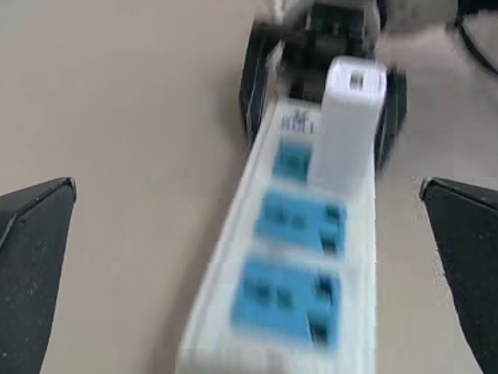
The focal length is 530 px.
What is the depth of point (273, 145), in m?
0.263
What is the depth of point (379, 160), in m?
0.291
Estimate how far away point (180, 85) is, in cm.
39.5
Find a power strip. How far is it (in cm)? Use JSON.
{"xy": [275, 363], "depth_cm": 16.1}
